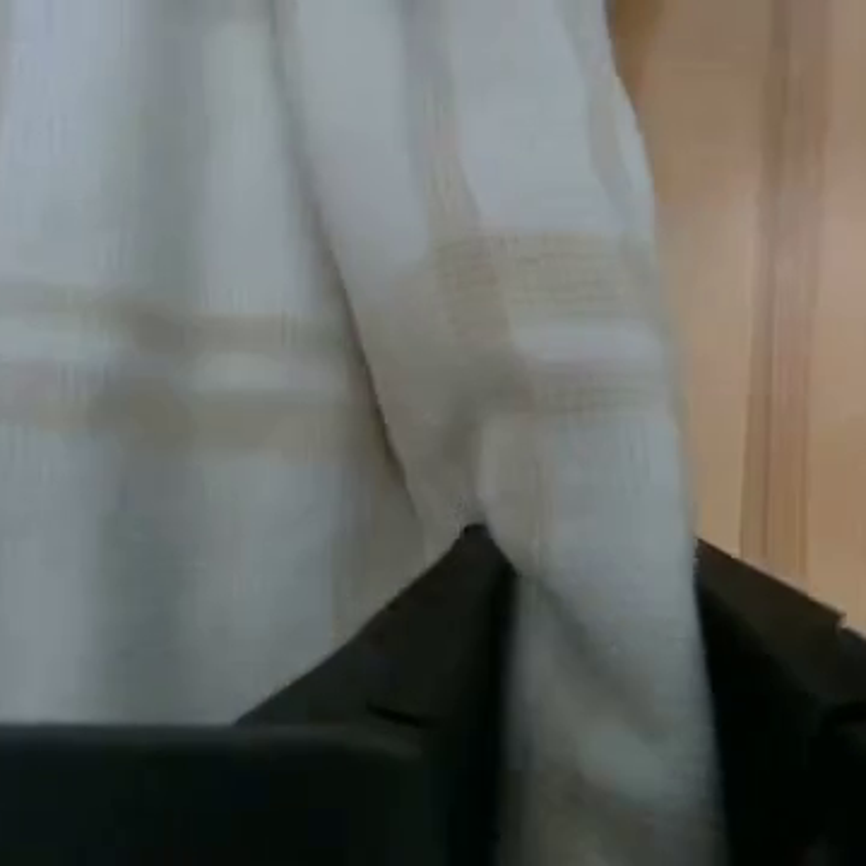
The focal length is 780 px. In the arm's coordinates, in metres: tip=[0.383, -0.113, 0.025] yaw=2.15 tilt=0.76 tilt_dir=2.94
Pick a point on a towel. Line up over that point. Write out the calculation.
Towel: at (590, 631)
Where the gripper would land: (486, 576)
Error right in the picture ≈ -0.014 m (measured parallel to the ground, though from here the point appears right of the landing spot)
Error up in the picture ≈ -0.005 m
Picture right, in the arm's axes = (cos(yaw), sin(yaw)) = (cos(2.15), sin(2.15)) = (-0.547, 0.837)
Picture up, in the arm's axes = (-sin(yaw), cos(yaw)) = (-0.837, -0.547)
Move = error right × picture right + error up × picture up = -0.014 × (-0.547, 0.837) + (-0.005) × (-0.837, -0.547) = (0.012, -0.009) m
Goal = tip + move = (0.383, -0.113) + (0.012, -0.009) = (0.395, -0.122) m
Length of the move = √(0.012² + (-0.009)²) = 0.015 m
Lined up before moving (within 0.02 m)? 0.015 < 0.02, so yes
